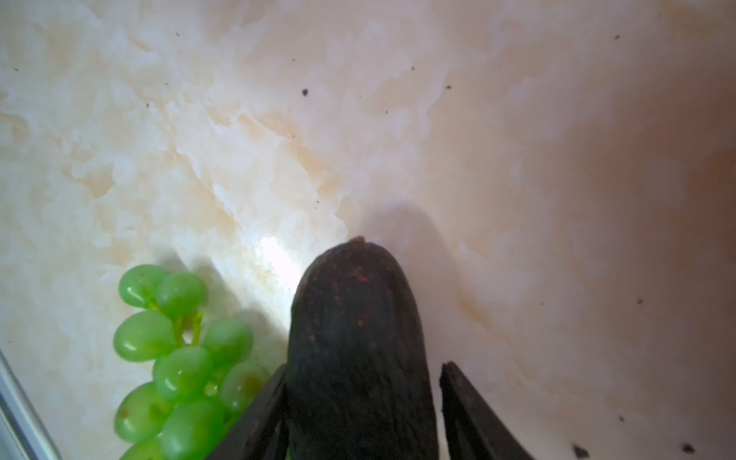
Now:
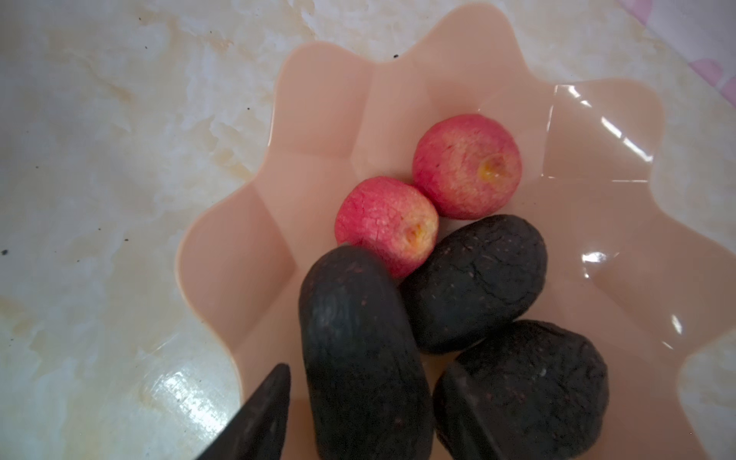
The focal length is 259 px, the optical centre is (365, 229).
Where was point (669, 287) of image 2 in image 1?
out of view
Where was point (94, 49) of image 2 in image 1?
out of view
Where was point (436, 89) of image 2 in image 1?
out of view
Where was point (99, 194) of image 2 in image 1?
[413, 16]
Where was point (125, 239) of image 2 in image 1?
[447, 87]
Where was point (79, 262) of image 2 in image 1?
[388, 113]
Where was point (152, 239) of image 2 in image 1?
[485, 89]
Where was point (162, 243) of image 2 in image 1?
[499, 96]
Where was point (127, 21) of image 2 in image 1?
out of view
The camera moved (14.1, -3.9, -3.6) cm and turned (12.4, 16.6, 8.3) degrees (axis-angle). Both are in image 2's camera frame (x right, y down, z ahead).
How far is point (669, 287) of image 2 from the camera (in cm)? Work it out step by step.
Match in image 1: out of view, so can't triangulate
Estimated depth ≈ 13.5 cm
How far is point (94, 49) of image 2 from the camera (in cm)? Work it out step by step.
Match in image 1: out of view, so can't triangulate
Estimated depth ≈ 17.6 cm
